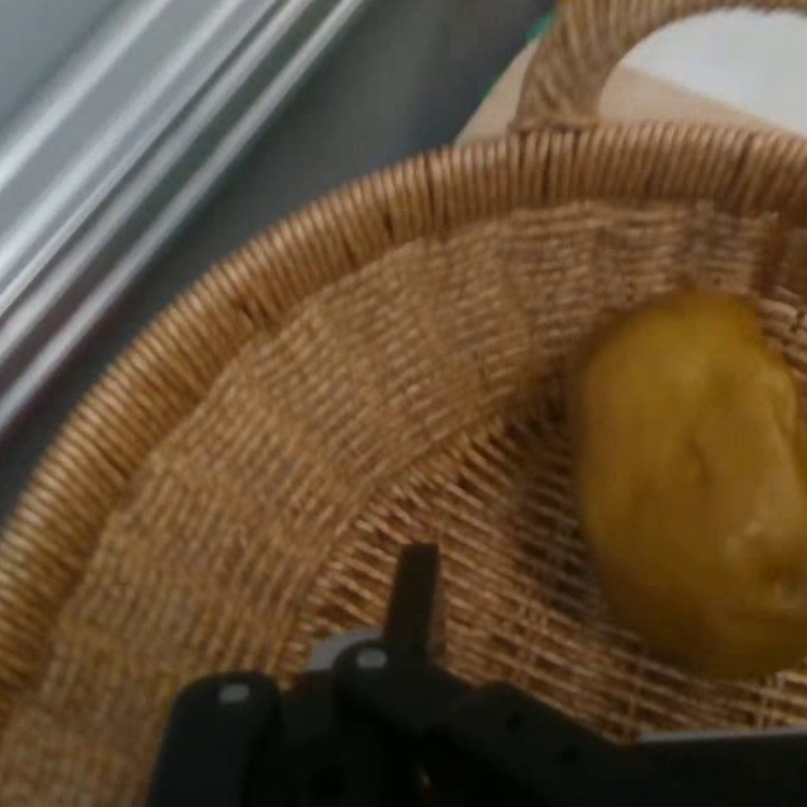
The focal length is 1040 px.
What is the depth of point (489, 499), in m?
0.286
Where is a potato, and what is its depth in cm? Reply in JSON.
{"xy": [703, 478], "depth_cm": 23.5}
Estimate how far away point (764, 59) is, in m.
0.355
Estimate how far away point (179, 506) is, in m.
0.251
